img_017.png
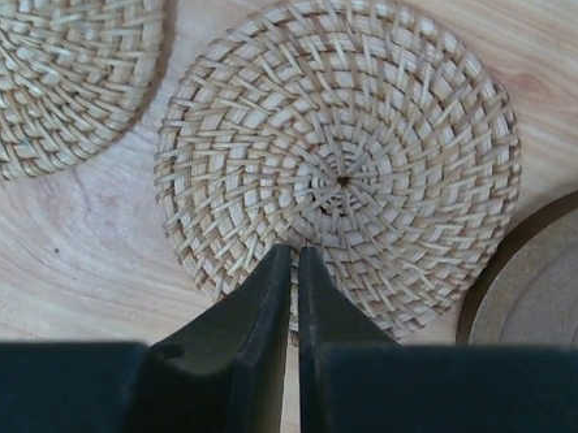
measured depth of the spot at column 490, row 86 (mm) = 142
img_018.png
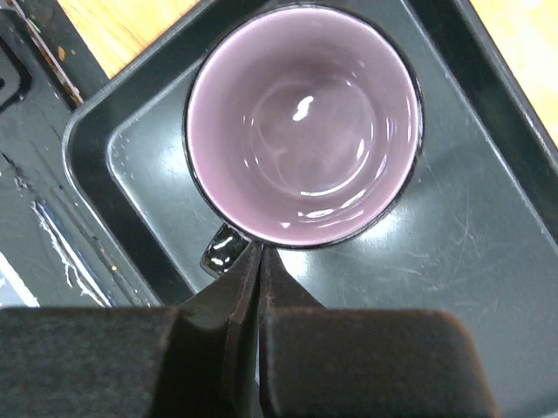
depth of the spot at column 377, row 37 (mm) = 113
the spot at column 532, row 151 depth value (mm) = 173
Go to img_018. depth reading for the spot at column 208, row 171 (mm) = 135
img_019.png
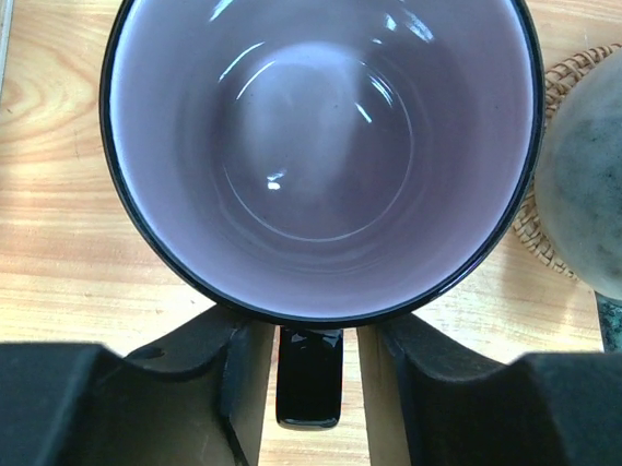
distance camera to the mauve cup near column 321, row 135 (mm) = 144
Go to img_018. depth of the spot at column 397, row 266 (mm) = 212
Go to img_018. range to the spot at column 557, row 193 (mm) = 175
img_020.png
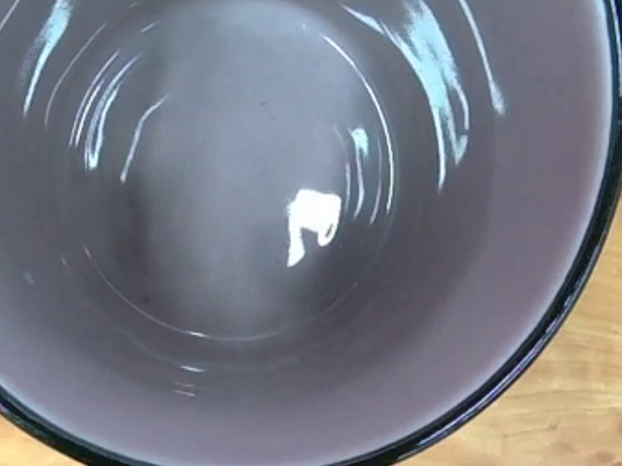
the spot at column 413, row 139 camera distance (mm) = 131
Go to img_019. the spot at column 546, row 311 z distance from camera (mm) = 185
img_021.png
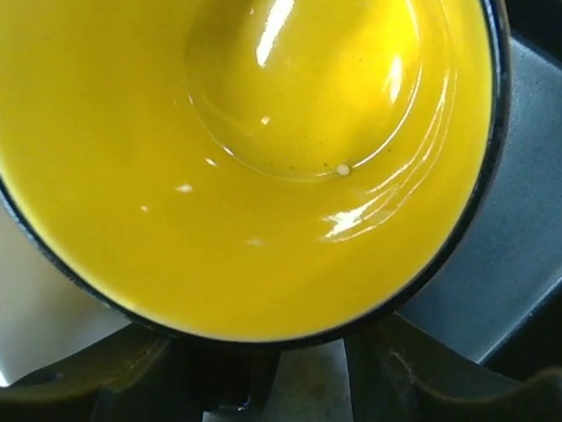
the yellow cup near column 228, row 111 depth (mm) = 128
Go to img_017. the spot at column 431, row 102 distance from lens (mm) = 141
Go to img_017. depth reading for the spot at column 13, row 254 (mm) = 162
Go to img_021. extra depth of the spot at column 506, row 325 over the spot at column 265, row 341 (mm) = 83
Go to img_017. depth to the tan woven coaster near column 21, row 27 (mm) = 141
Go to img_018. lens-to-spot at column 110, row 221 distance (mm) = 215
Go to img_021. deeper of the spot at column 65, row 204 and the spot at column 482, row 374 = spot at column 65, row 204
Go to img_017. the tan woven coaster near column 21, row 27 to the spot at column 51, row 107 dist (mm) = 23
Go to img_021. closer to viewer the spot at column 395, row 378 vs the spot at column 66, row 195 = spot at column 395, row 378
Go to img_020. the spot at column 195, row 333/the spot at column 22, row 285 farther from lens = spot at column 195, row 333
